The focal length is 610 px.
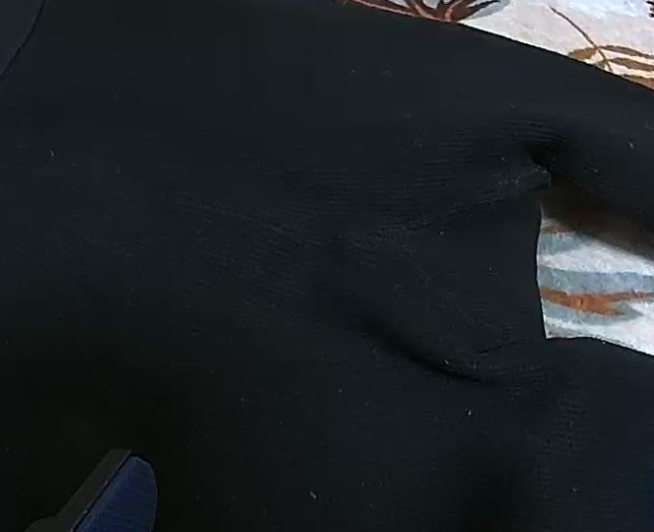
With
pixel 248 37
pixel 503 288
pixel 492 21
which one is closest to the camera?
pixel 503 288

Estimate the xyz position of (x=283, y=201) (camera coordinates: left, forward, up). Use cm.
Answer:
(1.4, 19.1, 2.0)

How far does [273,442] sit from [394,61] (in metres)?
0.146

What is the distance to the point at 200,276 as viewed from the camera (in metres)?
0.174

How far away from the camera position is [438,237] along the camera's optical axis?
0.638 ft

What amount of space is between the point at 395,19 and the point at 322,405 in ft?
0.538

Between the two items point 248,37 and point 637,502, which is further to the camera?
point 248,37

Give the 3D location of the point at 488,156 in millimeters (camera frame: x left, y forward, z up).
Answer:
(-56, 205, 39)

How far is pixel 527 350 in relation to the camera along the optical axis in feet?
0.587

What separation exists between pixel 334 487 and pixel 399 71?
0.149 m

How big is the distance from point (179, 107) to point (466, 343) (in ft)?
0.407

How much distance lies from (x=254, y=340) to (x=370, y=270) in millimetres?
42

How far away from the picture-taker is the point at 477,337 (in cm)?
17.8

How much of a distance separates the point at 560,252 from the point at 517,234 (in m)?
0.038

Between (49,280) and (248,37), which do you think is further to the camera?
(248,37)

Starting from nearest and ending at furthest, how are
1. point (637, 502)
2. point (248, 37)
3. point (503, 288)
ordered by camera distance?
point (637, 502) → point (503, 288) → point (248, 37)

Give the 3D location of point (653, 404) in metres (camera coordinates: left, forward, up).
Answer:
(-0.105, 0.173, -0.045)

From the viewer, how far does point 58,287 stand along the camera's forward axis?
16.4 centimetres

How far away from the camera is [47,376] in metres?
0.152

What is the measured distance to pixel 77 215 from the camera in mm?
177

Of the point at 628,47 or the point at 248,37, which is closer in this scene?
the point at 248,37

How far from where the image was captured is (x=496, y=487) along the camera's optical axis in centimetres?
15.6

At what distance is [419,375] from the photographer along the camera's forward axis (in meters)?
0.171
